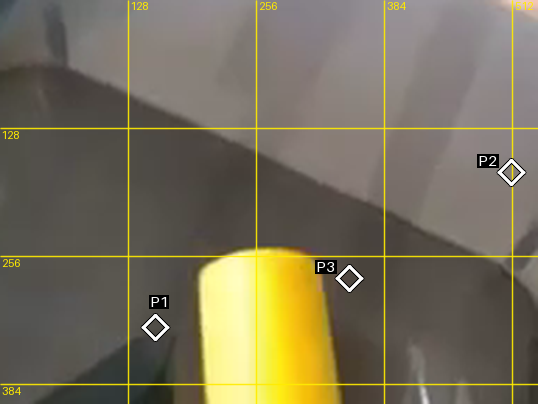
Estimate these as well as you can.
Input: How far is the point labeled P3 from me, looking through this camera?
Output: 24.0 cm
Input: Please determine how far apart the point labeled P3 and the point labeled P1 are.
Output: 5.2 cm
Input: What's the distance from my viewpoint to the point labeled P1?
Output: 23.0 cm
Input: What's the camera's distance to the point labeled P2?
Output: 22.3 cm
